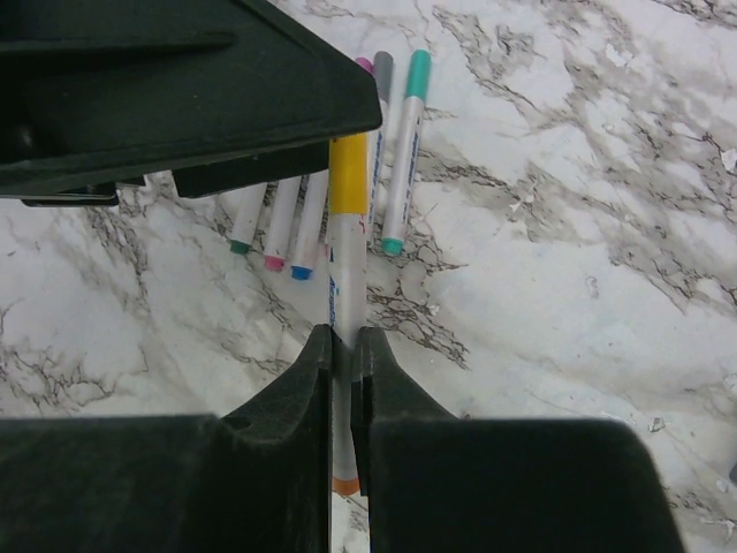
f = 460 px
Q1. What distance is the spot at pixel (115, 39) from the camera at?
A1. I'd say 9.1 cm.

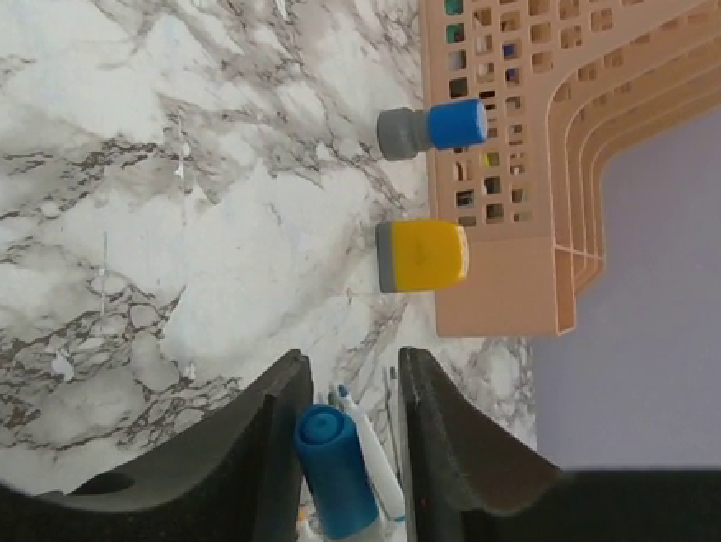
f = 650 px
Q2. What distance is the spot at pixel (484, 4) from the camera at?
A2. I'd say 46.9 cm.

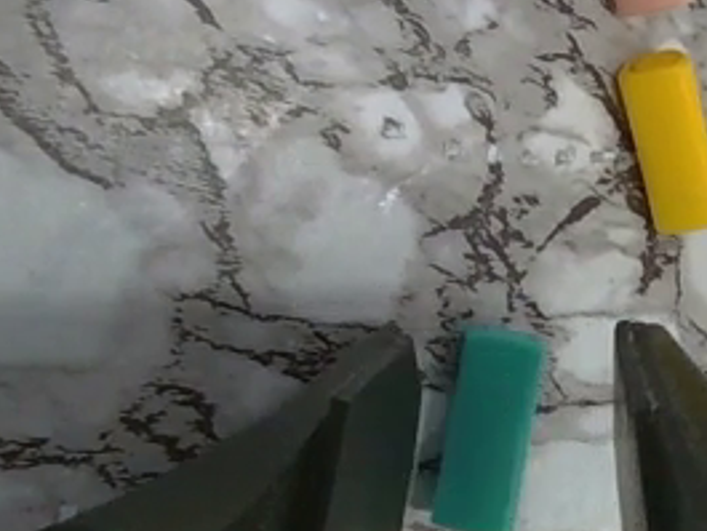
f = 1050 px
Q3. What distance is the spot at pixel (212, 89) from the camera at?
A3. I'd say 13.3 cm.

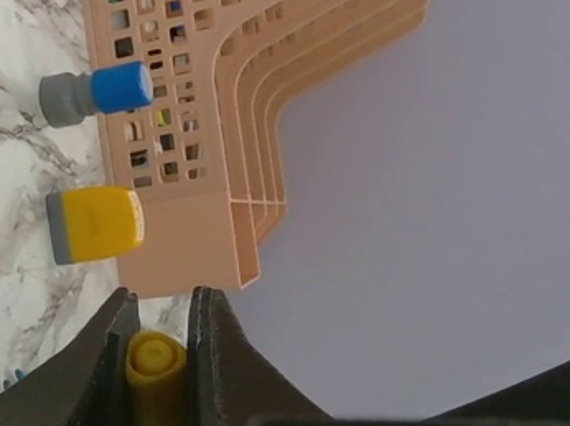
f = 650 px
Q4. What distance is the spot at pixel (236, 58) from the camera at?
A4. I'd say 52.9 cm.

